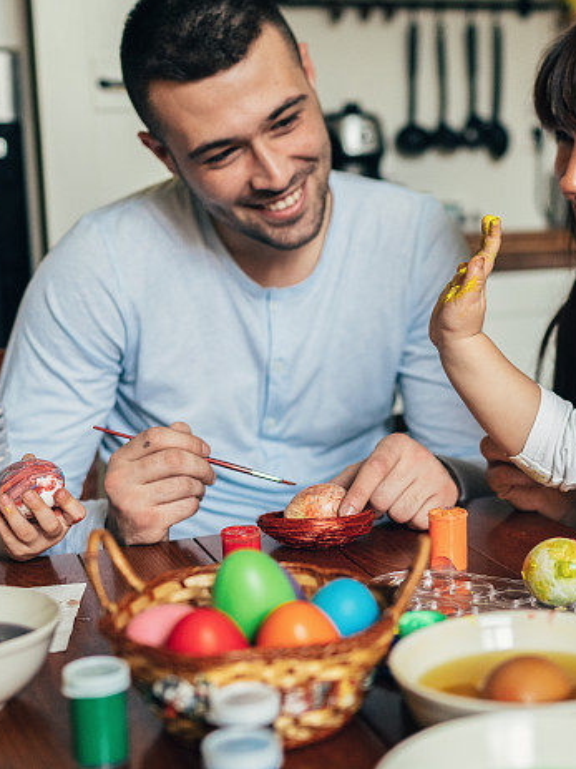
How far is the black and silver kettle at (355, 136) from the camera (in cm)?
382.0
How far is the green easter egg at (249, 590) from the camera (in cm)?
89.8
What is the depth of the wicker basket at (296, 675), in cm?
76.9
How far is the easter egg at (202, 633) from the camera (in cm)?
80.5
